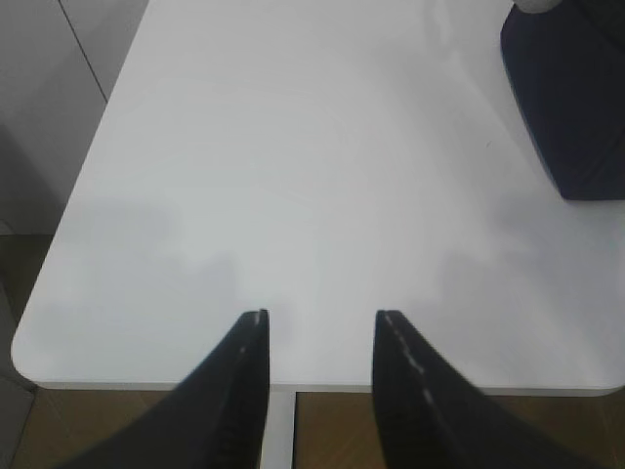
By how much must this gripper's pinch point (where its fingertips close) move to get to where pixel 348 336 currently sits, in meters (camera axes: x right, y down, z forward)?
(0.021, 0.046, 0.196)

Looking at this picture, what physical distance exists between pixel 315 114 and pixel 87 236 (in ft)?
0.73

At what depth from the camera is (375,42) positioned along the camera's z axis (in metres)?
0.52

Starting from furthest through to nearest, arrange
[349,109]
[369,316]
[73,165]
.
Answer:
[73,165] → [349,109] → [369,316]

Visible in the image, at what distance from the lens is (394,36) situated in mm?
532

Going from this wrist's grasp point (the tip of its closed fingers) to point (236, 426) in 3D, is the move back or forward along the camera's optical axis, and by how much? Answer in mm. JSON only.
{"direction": "back", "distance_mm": 42}

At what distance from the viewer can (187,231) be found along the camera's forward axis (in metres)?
0.36

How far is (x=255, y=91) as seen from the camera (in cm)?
46.7

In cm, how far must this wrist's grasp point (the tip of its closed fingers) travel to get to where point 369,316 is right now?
21.1

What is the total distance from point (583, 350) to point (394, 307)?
4.90 inches

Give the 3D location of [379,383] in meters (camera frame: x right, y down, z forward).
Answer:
(0.015, 0.037, 0.107)

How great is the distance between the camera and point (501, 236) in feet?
1.21

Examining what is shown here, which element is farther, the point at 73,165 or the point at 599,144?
the point at 73,165

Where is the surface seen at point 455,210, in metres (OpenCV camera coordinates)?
(0.114, -0.006, 0.384)

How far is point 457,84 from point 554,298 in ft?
0.79

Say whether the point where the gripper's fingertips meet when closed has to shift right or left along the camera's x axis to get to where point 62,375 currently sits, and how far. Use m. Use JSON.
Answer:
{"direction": "left", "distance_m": 0.154}

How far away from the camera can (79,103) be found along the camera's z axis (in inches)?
35.89

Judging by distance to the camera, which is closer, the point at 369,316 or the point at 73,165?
the point at 369,316

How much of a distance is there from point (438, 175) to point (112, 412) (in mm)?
998

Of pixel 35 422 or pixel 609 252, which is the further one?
pixel 35 422

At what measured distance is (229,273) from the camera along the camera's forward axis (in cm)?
34.2

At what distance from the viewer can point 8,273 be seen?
127.3 centimetres

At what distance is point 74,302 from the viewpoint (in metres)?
0.32

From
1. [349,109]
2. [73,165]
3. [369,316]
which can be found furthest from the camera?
[73,165]

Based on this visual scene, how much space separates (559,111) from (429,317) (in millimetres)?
198

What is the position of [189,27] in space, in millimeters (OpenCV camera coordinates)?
(-134, -208, 527)

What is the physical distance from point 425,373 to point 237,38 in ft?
1.63
